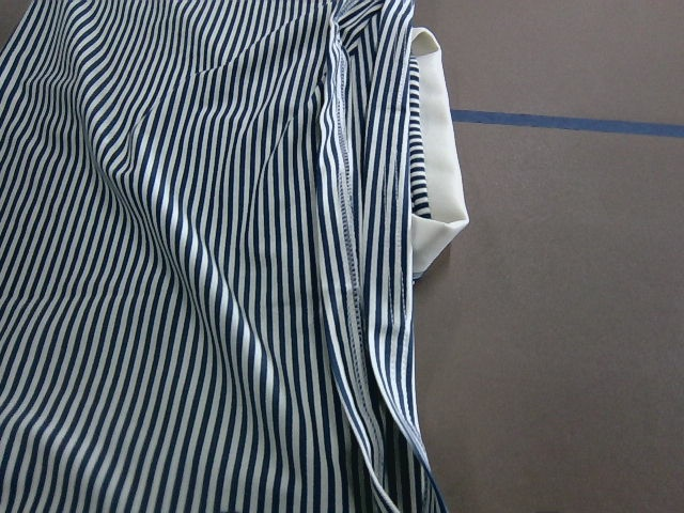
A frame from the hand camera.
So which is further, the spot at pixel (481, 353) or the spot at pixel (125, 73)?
The spot at pixel (125, 73).
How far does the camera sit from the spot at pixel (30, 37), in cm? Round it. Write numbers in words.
Thirty-seven centimetres.
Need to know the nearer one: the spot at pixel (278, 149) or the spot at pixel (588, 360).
The spot at pixel (588, 360).
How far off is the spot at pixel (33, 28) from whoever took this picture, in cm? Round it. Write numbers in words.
Thirty-eight centimetres.
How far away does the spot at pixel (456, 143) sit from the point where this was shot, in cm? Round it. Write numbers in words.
Thirty-two centimetres.
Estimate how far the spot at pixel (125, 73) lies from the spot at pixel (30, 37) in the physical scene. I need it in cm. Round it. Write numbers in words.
Nine centimetres.
